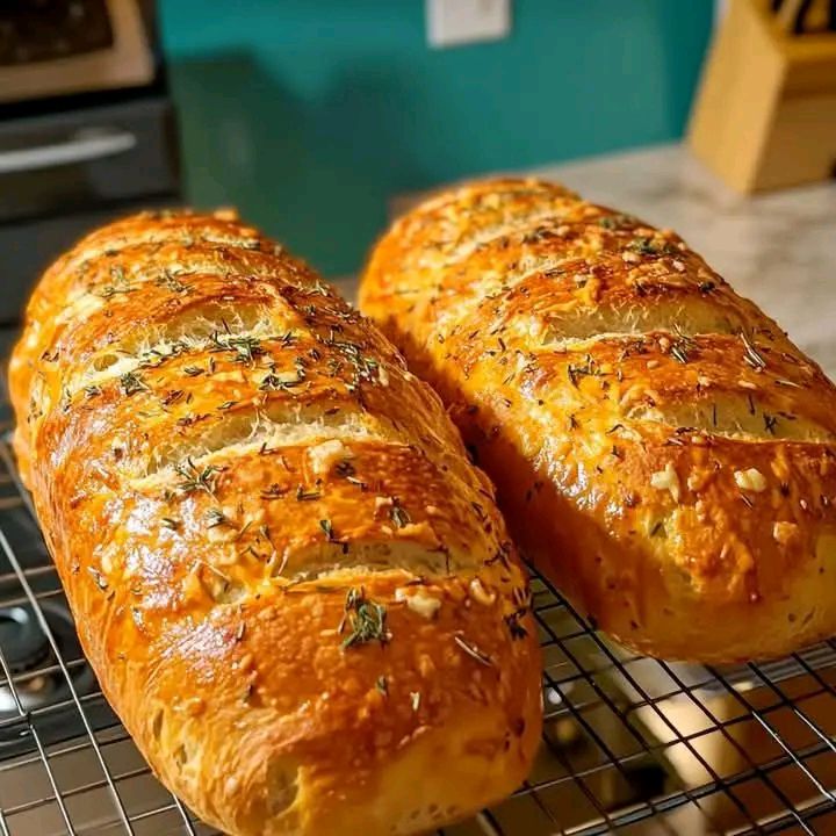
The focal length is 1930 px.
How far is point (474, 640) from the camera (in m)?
0.546
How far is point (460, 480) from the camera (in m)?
0.599
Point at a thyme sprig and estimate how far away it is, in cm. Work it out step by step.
Pixel: (364, 620)
Edge pixels: (352, 586), (369, 641)
Span in the image = sqrt((369 - 352)^2 + (641 - 586)^2) = 58 px
Real span ≈ 1.6 cm
Distance from the camera = focal length * real span / span in the image = 1930 * 1.6 / 58 = 53.2 cm
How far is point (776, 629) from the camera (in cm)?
59.0
